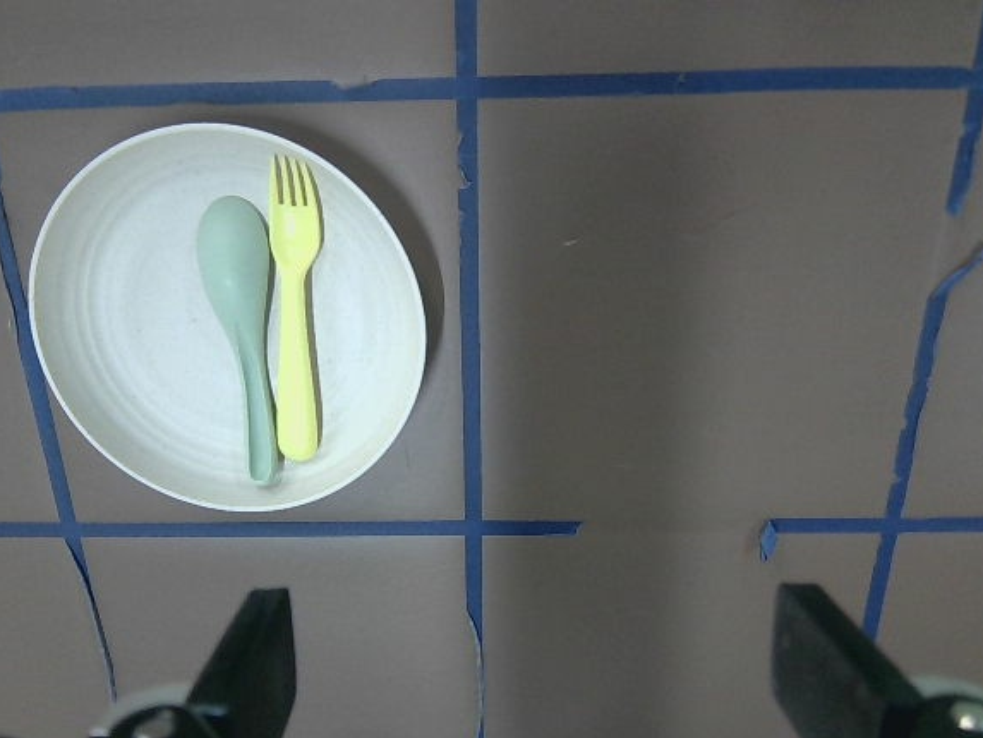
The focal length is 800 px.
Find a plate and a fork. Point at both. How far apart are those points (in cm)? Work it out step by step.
Plate: at (134, 350), depth ~ 42.4 cm
Fork: at (294, 196), depth ~ 38.8 cm
Difference across the image ~ 11.7 cm
Depth difference = 42.4 - 38.8 = 3.6 cm
Straight-line distance = sqrt(difference across the image**2 + depth difference**2) = sqrt(11.7**2 + 3.6**2) = 12.2 cm
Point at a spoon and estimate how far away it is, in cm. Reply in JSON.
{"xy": [232, 244], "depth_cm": 39.3}
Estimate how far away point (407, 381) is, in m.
0.411
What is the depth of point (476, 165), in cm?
39.0
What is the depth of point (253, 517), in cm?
46.6
